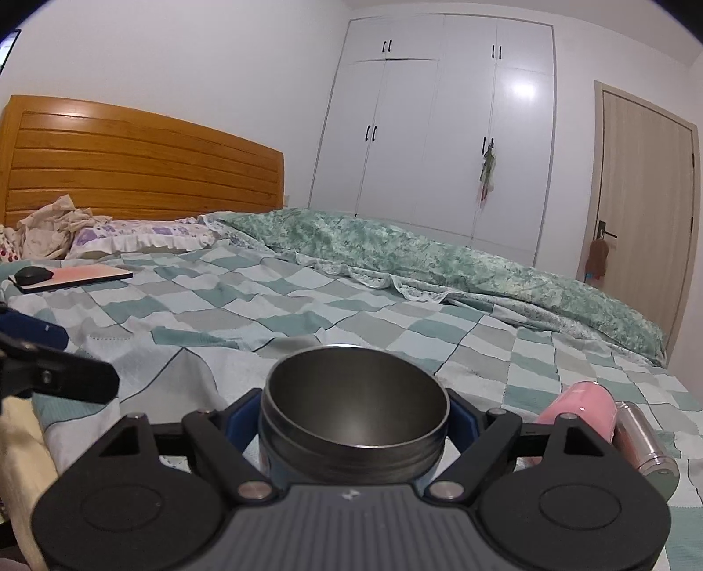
Which sits closer to the camera, the spot at (326, 243) or the spot at (353, 533), in this frame?
the spot at (353, 533)
Locate a headboard with one point.
(132, 163)
Is a steel cup in the frame?
yes
what depth is the spot at (464, 74) at
1.767m
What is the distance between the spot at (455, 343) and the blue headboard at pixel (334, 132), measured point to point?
not visible
Which is closer to where the photo was taken from, the pink tablet or the spot at (390, 406)?
the spot at (390, 406)
is the rolled green duvet at pixel (440, 259) behind the spot at (77, 240) depth-wise
yes
